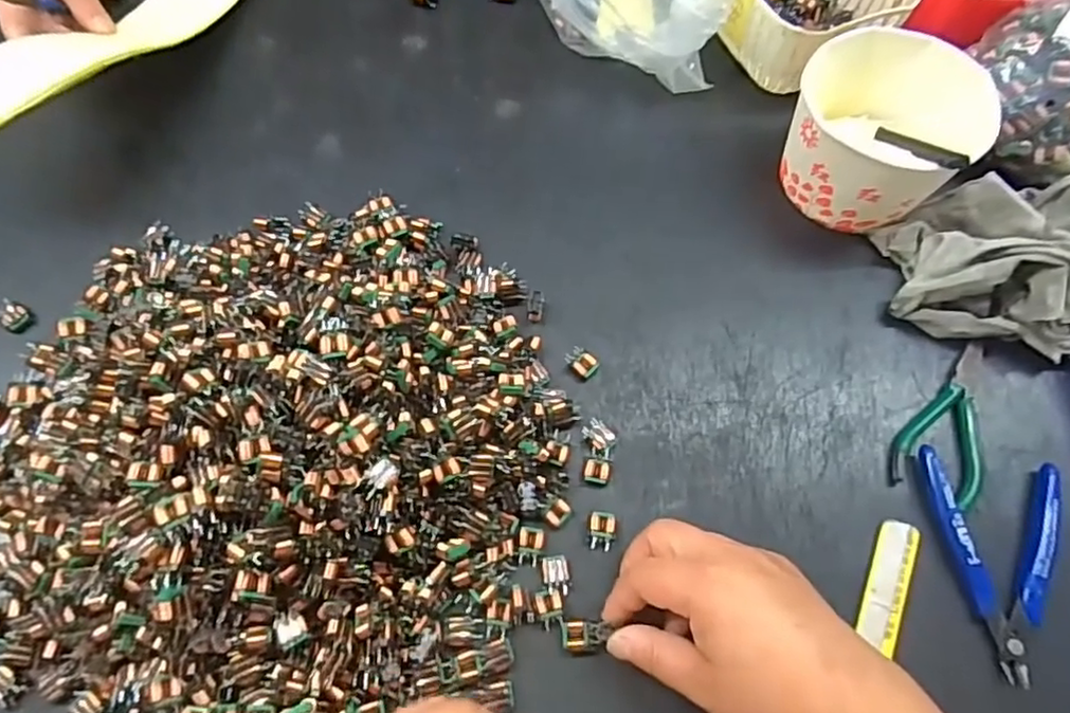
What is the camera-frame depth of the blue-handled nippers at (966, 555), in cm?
37.0
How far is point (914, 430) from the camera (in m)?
0.401
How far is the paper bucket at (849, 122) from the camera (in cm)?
45.2
